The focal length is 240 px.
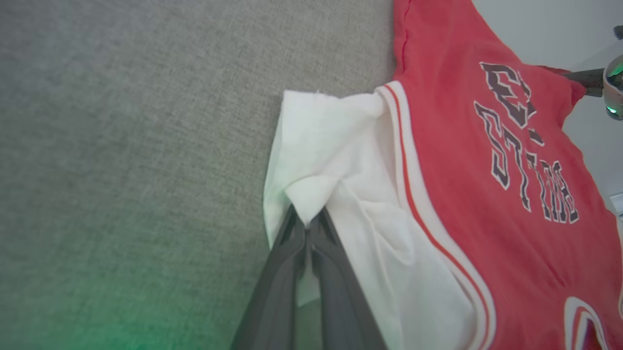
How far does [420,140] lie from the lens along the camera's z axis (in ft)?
0.385

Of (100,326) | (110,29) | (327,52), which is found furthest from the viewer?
(327,52)

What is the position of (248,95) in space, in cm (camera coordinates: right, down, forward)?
(-2.5, -2.9, 9.6)

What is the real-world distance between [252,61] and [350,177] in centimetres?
6.4

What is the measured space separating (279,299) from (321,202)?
0.117 ft

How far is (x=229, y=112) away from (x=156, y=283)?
0.201 feet

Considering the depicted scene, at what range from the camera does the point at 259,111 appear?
0.096m

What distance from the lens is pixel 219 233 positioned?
0.079 m

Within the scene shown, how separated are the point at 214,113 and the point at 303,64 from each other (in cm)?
4.9

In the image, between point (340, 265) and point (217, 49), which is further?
point (217, 49)

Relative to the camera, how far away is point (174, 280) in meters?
0.071

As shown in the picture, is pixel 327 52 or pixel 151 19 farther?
pixel 327 52

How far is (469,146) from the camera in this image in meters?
0.144

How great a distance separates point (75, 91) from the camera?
7.3 centimetres

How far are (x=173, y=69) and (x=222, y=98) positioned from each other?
0.020 m

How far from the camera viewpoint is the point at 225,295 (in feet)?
0.248

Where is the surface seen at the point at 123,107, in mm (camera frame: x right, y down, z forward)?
(-62, -20, 77)

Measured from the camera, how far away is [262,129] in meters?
0.094

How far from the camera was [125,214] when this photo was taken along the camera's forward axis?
0.070 metres

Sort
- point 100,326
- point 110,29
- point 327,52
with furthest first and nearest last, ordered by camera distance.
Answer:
point 327,52, point 110,29, point 100,326

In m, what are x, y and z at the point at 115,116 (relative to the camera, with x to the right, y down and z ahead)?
(-0.063, -0.016, 0.075)

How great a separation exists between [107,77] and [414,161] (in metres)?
0.125

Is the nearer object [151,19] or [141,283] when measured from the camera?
[141,283]
